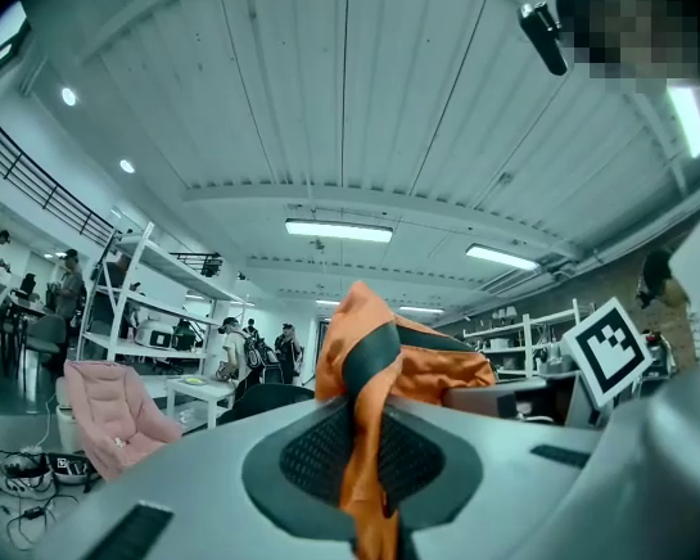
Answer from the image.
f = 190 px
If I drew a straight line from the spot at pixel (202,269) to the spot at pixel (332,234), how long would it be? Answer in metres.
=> 5.73 metres
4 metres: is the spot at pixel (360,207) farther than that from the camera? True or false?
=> False
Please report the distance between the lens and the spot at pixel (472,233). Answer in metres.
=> 2.30 metres
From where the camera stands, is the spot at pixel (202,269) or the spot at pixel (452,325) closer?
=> The spot at pixel (452,325)
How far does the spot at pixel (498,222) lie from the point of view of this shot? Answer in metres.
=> 1.88 metres
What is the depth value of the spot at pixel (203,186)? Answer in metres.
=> 1.89 metres
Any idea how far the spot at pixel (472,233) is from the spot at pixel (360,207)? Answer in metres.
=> 1.55 metres
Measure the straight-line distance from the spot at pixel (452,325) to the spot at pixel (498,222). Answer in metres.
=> 3.17 metres
